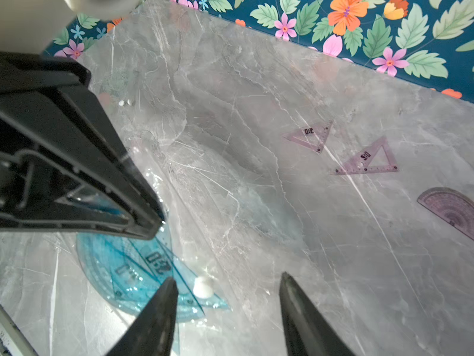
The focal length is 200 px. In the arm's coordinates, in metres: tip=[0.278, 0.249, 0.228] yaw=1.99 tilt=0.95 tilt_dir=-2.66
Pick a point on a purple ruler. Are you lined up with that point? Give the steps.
Purple ruler: pixel (447, 203)
Where the gripper would land if lowered straight down: (235, 286)
Gap right in the picture: about 0.330 m
Gap up in the picture: about 0.109 m
Picture right, in the arm's axes = (cos(yaw), sin(yaw)) = (cos(1.99), sin(1.99)) = (-0.407, 0.913)
Picture up, in the arm's axes = (-sin(yaw), cos(yaw)) = (-0.913, -0.407)
Move = gap right * picture right + gap up * picture up = 0.330 * (-0.407, 0.913) + 0.109 * (-0.913, -0.407) = (-0.234, 0.257) m
Target = tip + move = (0.278, 0.249) + (-0.234, 0.257) = (0.044, 0.506) m
Distance to move = sqrt((-0.234)^2 + 0.257^2) = 0.348 m
Lined up (within 0.02 m)? 0.348 >= 0.02, so no
